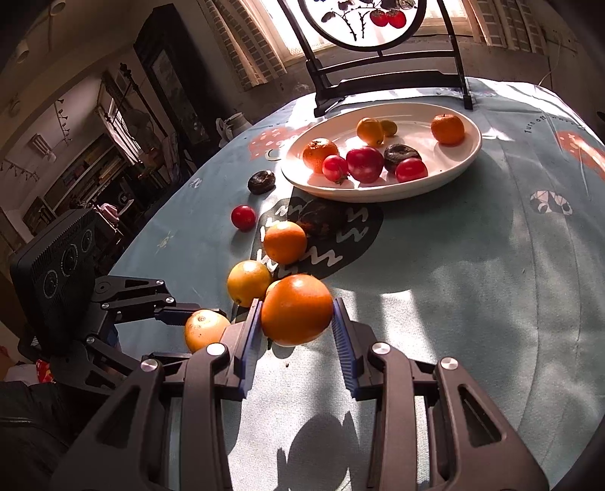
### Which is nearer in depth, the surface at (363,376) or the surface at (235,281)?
the surface at (363,376)

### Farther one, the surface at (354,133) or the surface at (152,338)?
the surface at (354,133)

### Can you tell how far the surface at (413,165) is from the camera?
183 millimeters

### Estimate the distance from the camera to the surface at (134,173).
3145 millimeters

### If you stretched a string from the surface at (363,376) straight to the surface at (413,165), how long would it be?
182 millimeters

